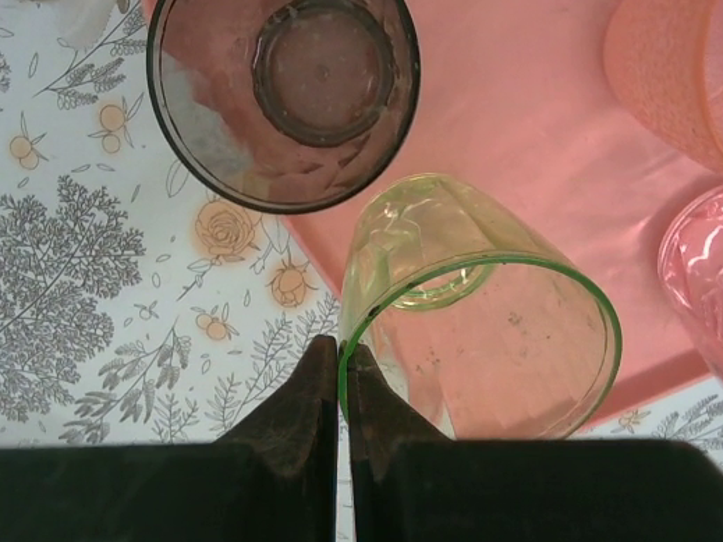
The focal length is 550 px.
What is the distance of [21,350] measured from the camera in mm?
278

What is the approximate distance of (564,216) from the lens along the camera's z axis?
0.748ft

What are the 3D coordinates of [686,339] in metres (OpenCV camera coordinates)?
(0.142, 0.030, 0.242)

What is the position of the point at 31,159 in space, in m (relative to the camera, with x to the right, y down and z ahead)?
(-0.150, -0.051, 0.241)

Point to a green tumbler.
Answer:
(496,351)

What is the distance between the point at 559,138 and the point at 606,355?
4.09 inches

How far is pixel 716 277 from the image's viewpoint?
23.0 centimetres

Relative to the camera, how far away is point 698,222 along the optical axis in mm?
224

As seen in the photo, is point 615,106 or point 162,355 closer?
point 615,106

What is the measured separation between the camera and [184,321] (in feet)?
0.865

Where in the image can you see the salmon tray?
[524, 114]

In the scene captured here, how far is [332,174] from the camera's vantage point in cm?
18.4

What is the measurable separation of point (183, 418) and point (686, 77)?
0.858ft

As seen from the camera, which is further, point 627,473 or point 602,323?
point 602,323

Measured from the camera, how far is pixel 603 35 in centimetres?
20.4

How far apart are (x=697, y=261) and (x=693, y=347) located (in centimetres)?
4.0

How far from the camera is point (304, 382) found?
0.352ft

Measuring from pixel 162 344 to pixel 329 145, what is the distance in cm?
13.4

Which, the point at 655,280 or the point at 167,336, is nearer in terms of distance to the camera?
the point at 655,280
